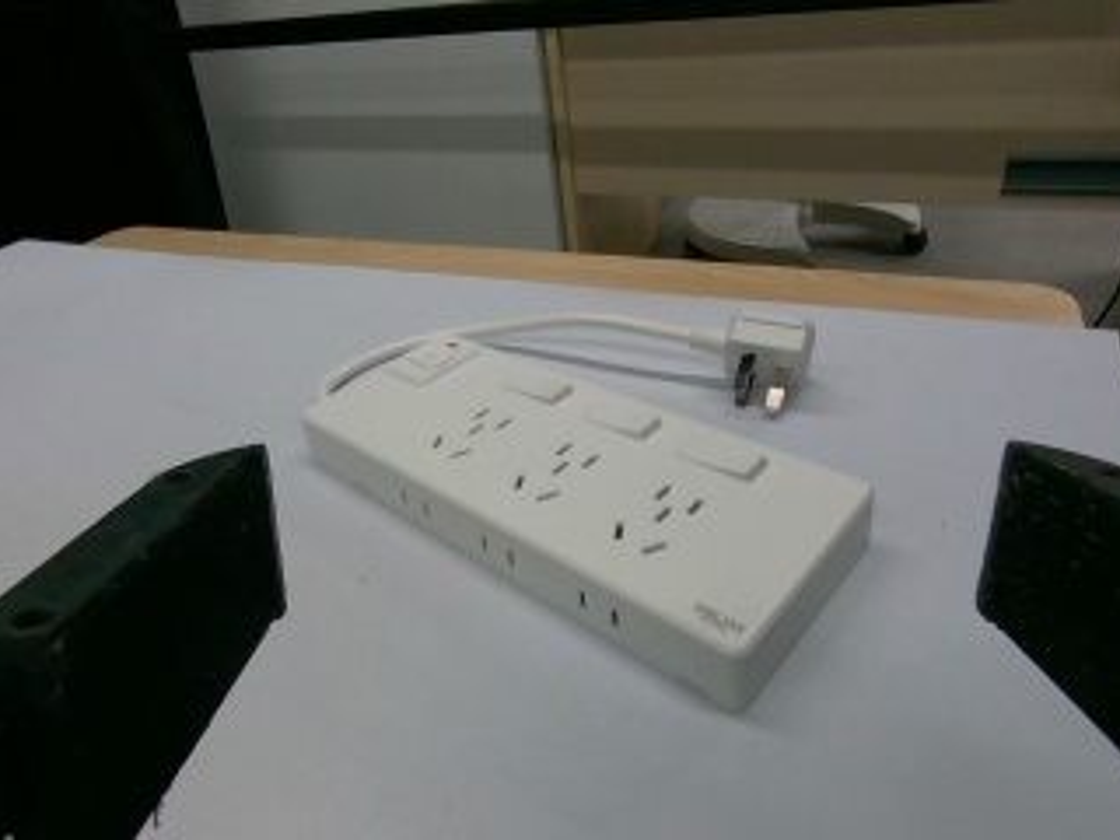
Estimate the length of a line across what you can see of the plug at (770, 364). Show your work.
Real size: about 3.4 cm
Edge pixels: (726, 357), (805, 370)
Apparent size = sqrt((805 - 726)^2 + (370 - 357)^2) = 80 px
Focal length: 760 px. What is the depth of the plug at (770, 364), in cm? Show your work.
Distance = focal length * real size / apparent size = 760 * 3.4 / 80 = 32.3 cm
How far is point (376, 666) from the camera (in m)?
0.23
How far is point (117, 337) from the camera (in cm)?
46.6
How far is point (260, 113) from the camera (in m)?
1.68
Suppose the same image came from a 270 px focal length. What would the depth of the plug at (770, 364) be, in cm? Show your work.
Distance = focal length * real size / apparent size = 270 * 3.4 / 80 = 11.5 cm
